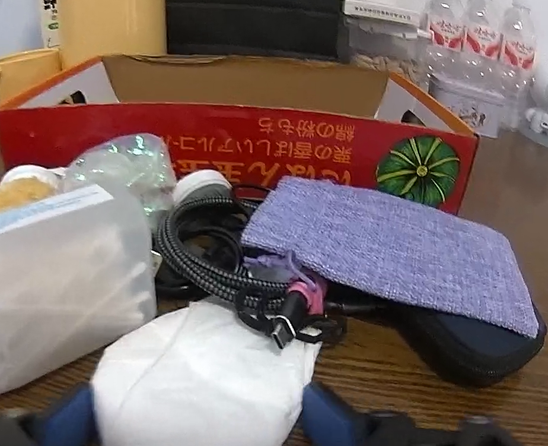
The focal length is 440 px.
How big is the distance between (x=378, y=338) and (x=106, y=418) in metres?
0.13

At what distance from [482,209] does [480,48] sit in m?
0.38

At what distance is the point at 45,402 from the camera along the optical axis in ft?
0.47

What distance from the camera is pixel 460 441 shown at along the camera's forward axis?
0.08 m

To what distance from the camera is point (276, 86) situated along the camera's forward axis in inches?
18.47

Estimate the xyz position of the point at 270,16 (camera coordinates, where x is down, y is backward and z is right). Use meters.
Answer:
(-0.287, -0.566, 0.005)

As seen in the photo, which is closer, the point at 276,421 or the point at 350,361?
the point at 276,421

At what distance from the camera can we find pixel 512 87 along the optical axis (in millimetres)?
605

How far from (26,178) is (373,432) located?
19.8 centimetres

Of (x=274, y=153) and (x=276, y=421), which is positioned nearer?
(x=276, y=421)

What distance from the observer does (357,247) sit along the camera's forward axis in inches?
8.15

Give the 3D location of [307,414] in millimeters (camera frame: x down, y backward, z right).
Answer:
(58, -128, 12)

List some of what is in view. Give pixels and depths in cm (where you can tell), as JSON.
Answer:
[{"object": "open red cardboard box", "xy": [235, 138], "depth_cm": 26.6}, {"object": "soft white tissue packet", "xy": [199, 411], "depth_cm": 12.2}, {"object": "dark blue case", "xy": [478, 352], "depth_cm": 16.4}, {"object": "purple pouch", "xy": [395, 245], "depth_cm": 20.9}, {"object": "coiled braided cable", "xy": [217, 245]}]

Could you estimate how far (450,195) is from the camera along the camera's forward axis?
287 millimetres

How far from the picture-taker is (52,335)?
5.68 inches

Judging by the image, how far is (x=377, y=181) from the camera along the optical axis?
0.925 ft

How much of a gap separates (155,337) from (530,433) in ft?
0.56
